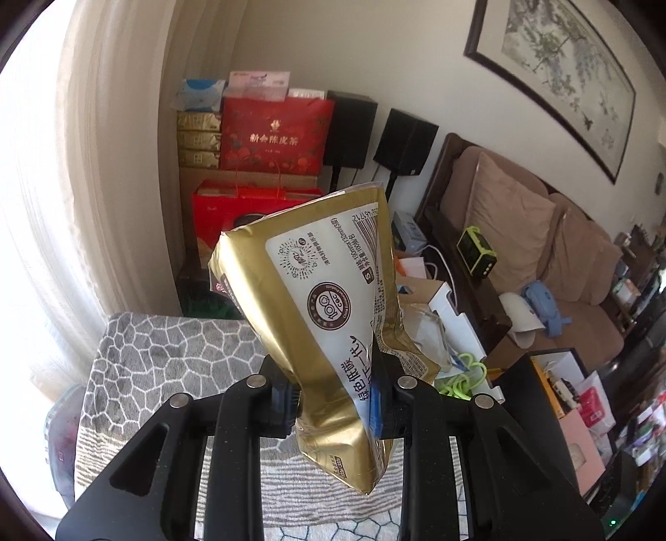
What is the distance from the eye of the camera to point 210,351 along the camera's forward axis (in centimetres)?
31.1

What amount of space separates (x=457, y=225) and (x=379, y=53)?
2.465ft

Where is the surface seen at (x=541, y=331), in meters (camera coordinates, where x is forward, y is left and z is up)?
(0.767, -0.860, -0.261)

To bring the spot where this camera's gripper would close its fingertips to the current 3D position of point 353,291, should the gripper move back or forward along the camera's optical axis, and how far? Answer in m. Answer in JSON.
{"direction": "back", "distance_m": 0.037}

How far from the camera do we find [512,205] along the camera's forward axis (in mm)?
832

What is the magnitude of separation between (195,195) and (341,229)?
554 millimetres

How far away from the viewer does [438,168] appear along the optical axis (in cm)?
98.1

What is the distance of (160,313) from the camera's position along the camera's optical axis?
21.52 inches

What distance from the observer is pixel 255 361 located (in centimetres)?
32.0

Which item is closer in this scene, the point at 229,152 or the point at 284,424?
the point at 284,424

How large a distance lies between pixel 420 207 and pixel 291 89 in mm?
767

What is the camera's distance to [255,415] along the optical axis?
0.067m

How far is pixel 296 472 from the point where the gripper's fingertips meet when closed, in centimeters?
21.2

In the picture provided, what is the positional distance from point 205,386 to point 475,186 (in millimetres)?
1027

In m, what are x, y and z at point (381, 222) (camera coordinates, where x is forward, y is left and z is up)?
(0.118, -0.024, 0.021)

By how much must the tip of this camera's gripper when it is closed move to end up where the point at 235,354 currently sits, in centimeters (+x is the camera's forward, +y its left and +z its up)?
(18.9, 12.9, -8.2)

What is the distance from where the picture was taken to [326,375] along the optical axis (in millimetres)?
86

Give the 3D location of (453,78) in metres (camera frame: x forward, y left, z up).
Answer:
(0.766, -0.511, 0.789)

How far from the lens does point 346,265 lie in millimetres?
93

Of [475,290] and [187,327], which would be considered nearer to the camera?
[187,327]

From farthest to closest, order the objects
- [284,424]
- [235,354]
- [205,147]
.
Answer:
[205,147], [235,354], [284,424]

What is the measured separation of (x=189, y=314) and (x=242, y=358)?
0.402m

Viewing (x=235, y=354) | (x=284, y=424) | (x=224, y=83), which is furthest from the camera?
(x=224, y=83)

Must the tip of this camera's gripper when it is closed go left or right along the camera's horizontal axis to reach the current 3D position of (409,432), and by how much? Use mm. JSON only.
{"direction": "right", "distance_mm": 22}

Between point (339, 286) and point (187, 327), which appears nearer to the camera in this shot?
point (339, 286)

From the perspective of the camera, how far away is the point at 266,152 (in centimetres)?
59.2

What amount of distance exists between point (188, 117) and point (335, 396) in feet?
2.292
